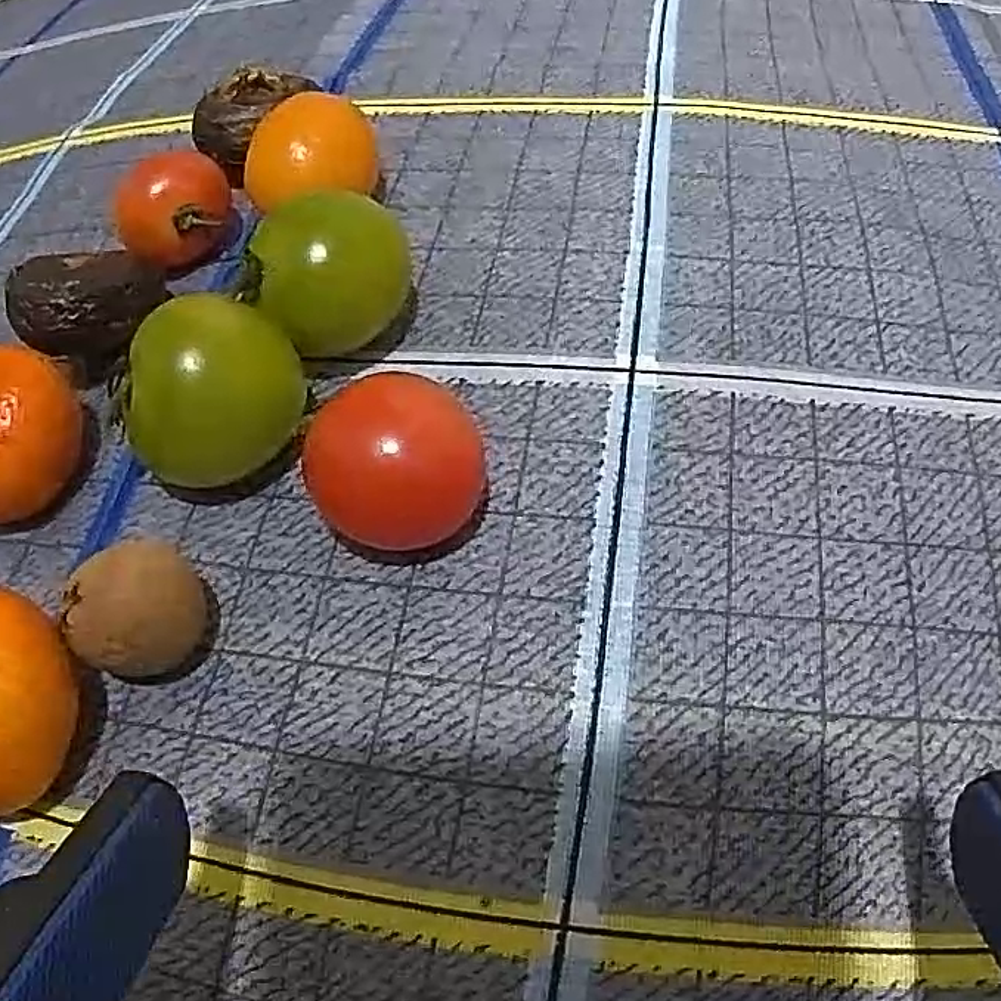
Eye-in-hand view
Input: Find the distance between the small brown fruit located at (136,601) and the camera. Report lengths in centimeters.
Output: 13.7cm
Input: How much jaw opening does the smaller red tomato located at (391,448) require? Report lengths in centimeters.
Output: 3.1cm
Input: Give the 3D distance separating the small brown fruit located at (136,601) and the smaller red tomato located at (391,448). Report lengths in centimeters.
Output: 5.0cm
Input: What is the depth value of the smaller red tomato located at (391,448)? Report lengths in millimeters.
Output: 146mm
